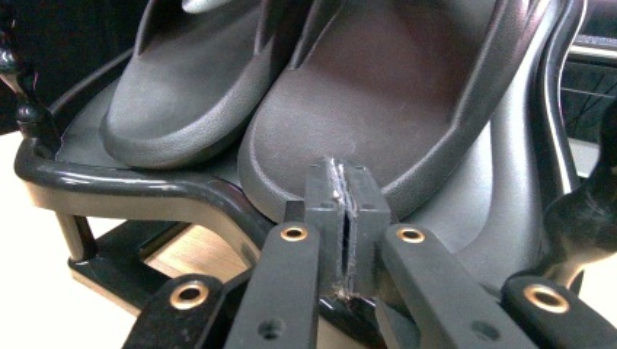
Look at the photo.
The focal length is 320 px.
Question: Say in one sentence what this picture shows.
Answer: A gripper with closed dark fingers is in front of a pair of dark slippers on a shiny black rack.

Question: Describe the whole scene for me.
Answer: A pair of dark slippers rests on a glossy black rack or stand with curved edges. The dark fingers of a gripper, with brass-coloured rings on them, reach in from the bottom of the view. The surface beneath looks very bright, with a patch of wood-like brown showing through the stand.

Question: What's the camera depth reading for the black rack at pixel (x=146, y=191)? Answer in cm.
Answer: 14.0 centimeters

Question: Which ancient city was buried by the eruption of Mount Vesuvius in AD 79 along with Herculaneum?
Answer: Pompeii was buried along with Herculaneum.

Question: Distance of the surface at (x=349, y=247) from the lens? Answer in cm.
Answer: 8.1 centimeters

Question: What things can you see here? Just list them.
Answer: Dark slippers, a glossy black rack, gripper fingers

